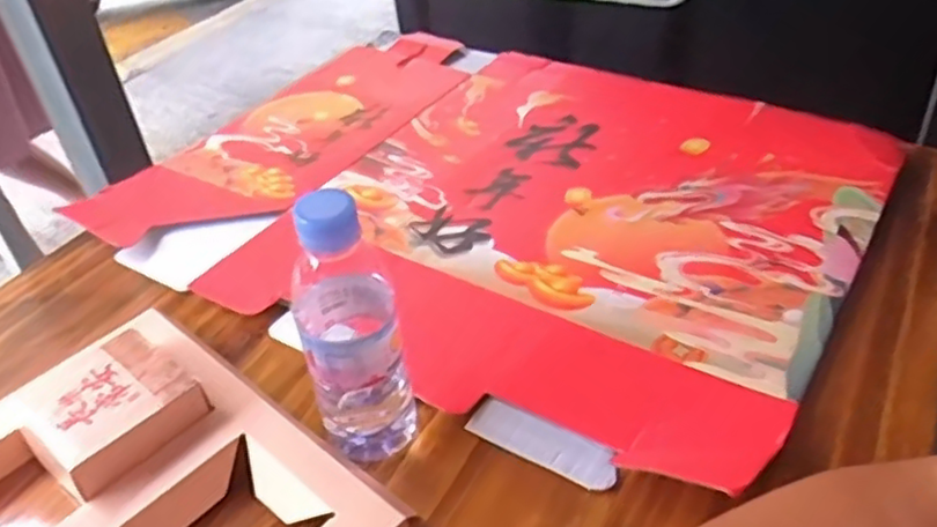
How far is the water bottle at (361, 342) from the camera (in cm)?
43.4
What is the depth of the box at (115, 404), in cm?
47.0
